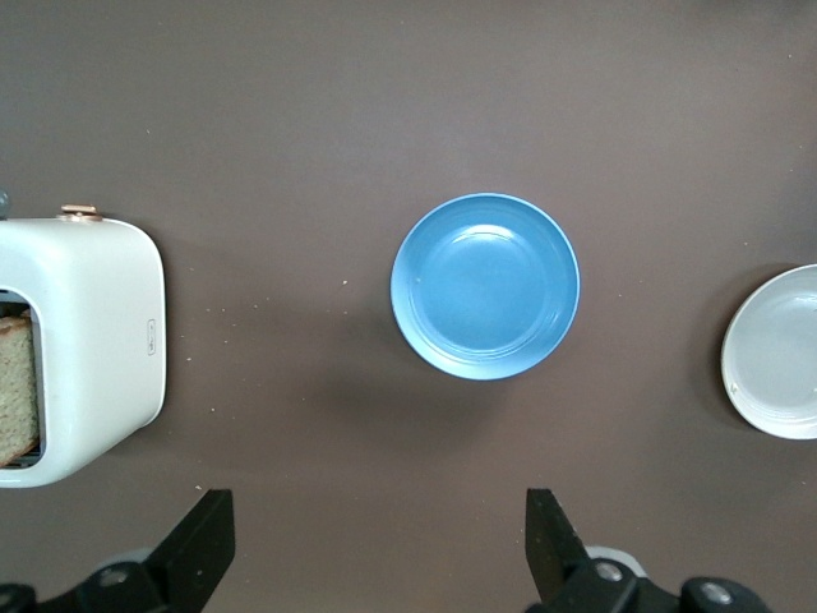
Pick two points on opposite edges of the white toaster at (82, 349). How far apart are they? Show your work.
True size ≈ 25.3 cm
Edge pixels: (82, 206), (82, 465)
Apparent size = 465 - 206 = 259 px
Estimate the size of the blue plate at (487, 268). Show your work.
True size ≈ 19.7 cm
Edge pixels: (391, 286), (578, 286)
Apparent size = 578 - 391 = 187 px
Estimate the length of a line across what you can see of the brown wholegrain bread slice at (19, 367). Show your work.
True size ≈ 11.3 cm
Edge pixels: (19, 317), (19, 456)
Apparent size = 456 - 317 = 139 px
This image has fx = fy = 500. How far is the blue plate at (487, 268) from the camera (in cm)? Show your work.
Distance from the camera = focal length × true size / apparent size = 500 × 19.7 / 187 = 52.7 cm
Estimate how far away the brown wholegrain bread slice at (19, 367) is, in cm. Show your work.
Distance from the camera = focal length × true size / apparent size = 500 × 11.3 / 139 = 40.6 cm
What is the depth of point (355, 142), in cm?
52.0
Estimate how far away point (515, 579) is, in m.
0.608
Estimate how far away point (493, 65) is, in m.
0.508
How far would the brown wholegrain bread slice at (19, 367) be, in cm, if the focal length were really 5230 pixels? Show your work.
Distance from the camera = focal length × true size / apparent size = 5230 × 11.3 / 139 = 425.2 cm
